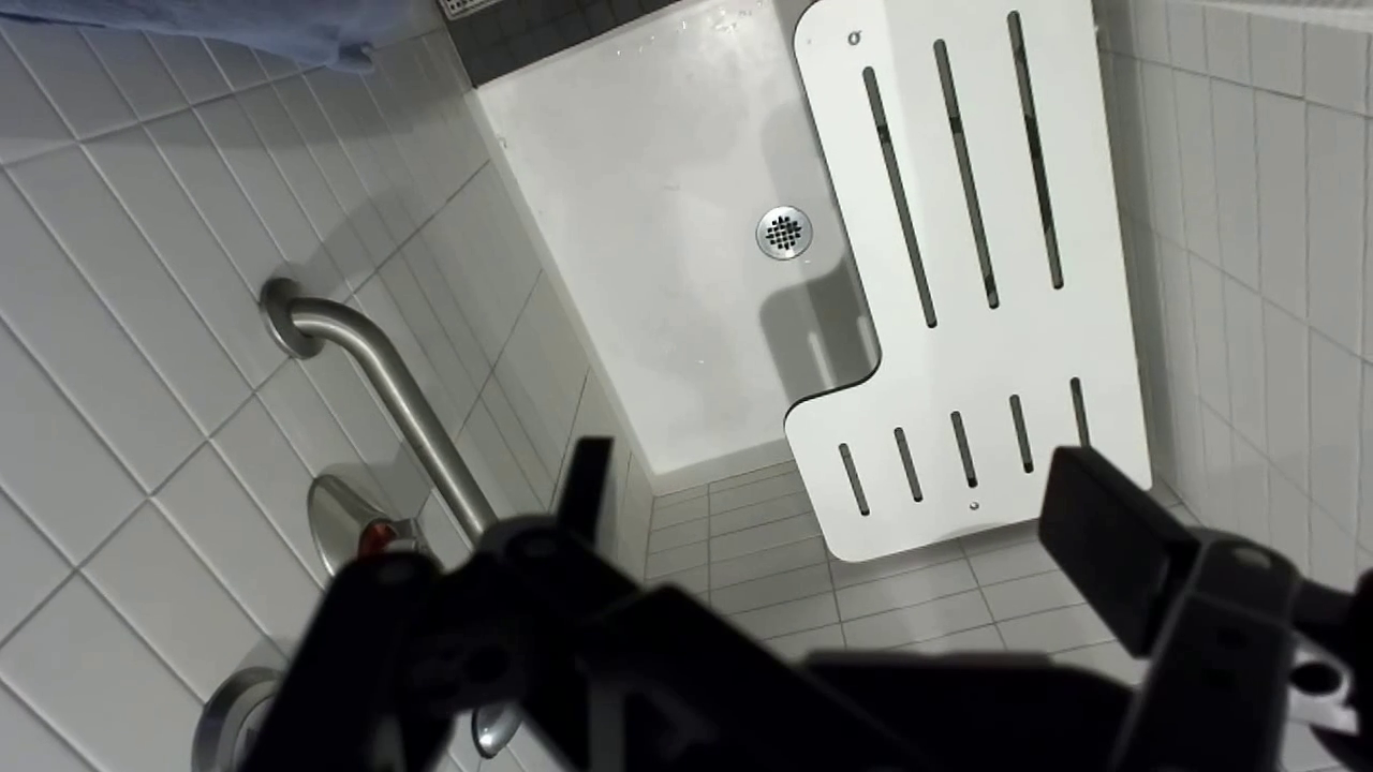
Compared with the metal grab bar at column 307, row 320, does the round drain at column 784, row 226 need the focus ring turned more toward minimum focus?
no
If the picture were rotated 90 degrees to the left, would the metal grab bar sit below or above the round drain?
below
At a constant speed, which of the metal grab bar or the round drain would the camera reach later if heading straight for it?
the round drain
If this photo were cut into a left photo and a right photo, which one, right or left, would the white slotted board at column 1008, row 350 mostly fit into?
right
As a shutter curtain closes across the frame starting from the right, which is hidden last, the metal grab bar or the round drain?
the metal grab bar
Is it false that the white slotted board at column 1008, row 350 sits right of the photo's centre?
no
